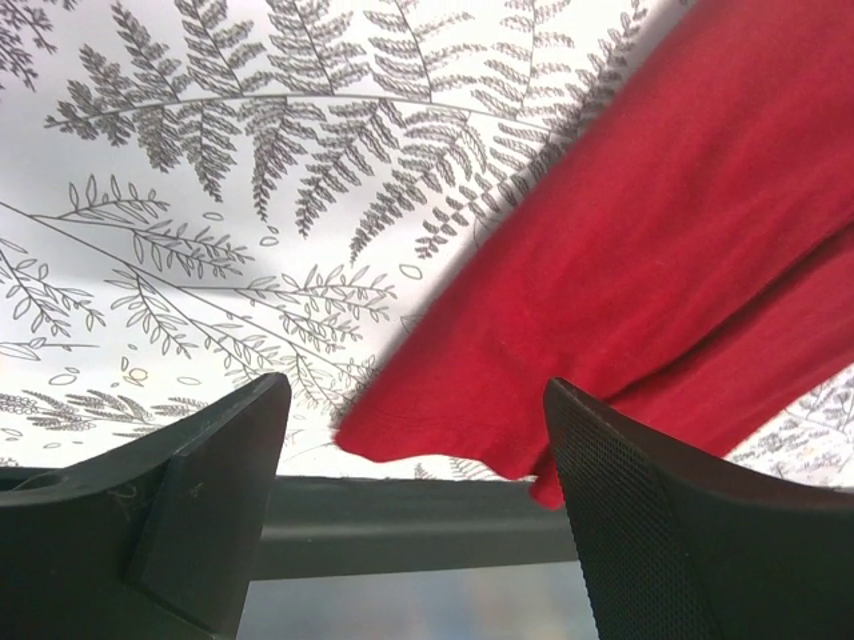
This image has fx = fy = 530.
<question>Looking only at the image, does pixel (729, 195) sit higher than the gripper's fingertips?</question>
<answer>Yes.</answer>
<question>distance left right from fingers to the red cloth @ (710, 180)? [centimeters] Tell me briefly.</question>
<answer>Should be 9.3 cm to the right.</answer>
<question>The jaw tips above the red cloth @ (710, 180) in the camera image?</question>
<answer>No.</answer>
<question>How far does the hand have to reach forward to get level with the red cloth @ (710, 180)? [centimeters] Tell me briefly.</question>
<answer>Around 5.8 cm forward.</answer>
